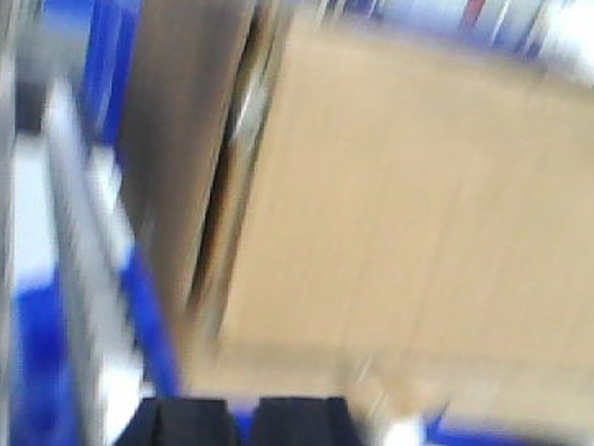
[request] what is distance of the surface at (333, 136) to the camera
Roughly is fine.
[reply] Somewhere near 14 inches.
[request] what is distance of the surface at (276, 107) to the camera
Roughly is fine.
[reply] Somewhere near 14 inches.
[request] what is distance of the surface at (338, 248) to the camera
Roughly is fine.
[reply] Somewhere near 15 inches.
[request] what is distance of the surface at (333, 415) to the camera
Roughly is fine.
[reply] Somewhere near 4 inches.
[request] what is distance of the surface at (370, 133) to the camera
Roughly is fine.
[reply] Somewhere near 14 inches.
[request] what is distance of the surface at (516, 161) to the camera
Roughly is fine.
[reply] Somewhere near 16 inches.
